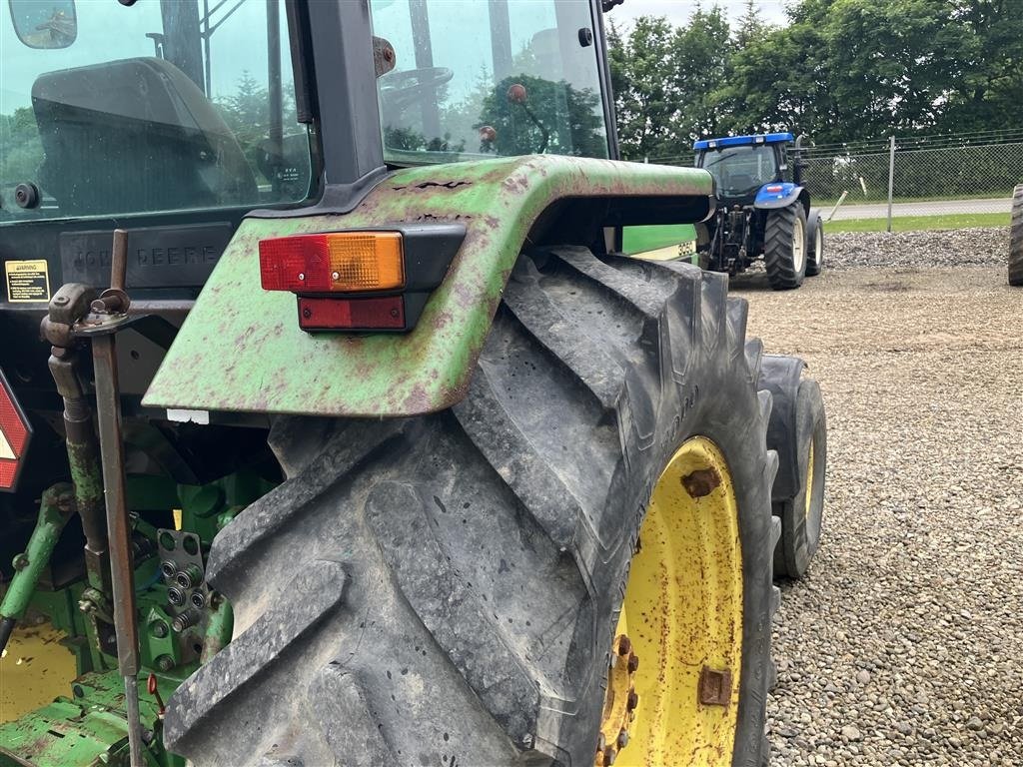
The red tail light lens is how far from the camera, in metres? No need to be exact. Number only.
1.8

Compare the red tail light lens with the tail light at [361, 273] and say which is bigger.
tail light

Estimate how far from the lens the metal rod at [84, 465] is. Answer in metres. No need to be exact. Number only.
2.1

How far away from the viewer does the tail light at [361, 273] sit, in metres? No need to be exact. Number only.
1.7

